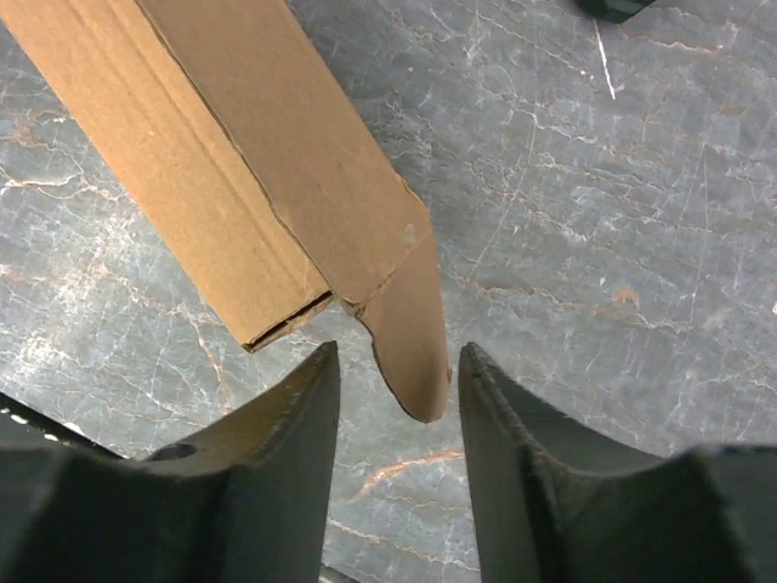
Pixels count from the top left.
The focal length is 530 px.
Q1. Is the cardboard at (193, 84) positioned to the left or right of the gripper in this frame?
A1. Left.

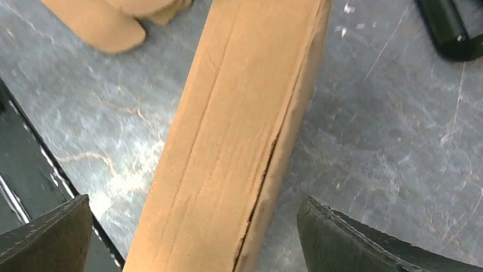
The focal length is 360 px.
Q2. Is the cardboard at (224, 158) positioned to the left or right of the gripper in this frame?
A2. Right.

